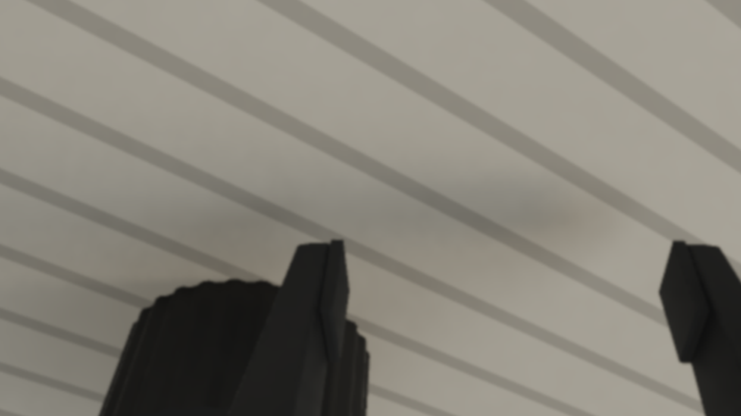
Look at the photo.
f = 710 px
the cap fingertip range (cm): 6
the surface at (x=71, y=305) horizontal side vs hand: left
